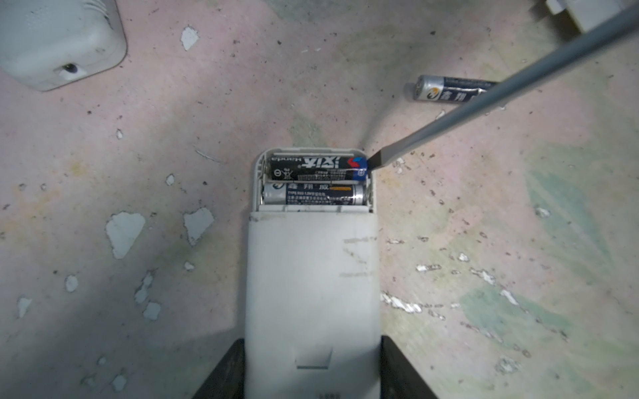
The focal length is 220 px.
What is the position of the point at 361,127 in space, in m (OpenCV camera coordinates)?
(0.025, -0.043, 0.112)

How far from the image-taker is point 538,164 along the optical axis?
0.11 m

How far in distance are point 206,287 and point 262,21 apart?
0.434ft

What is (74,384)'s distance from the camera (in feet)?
0.33

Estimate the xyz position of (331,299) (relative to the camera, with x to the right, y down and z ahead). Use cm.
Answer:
(0.8, 2.9, 8.5)

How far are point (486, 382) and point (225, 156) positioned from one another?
0.15 m

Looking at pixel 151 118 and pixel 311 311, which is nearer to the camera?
pixel 311 311

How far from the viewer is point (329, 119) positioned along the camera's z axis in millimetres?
113

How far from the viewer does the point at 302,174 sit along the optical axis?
9.6cm

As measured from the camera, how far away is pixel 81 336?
102mm

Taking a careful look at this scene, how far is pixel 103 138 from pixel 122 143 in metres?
0.01

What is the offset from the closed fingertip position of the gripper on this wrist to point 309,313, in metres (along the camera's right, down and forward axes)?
(0.000, -0.017, -0.009)

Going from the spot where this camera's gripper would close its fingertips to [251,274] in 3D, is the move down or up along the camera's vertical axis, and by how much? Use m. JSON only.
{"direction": "up", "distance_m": 0.030}

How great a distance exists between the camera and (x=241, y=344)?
0.290 ft

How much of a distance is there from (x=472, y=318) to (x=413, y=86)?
0.353 feet

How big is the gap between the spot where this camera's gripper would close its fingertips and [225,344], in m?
0.04

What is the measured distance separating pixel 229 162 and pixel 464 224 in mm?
117

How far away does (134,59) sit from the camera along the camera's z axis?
12.0 centimetres

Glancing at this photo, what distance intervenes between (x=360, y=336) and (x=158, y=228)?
102 millimetres

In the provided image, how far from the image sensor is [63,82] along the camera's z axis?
0.380 ft

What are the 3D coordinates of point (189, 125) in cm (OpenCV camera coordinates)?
(-6.2, -4.4, 11.4)

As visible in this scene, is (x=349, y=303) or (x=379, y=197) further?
(x=379, y=197)

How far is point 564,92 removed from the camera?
4.45 inches

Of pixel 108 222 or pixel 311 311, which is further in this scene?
pixel 108 222

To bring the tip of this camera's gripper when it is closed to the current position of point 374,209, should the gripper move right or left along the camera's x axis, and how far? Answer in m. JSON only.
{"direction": "right", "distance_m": 0.028}
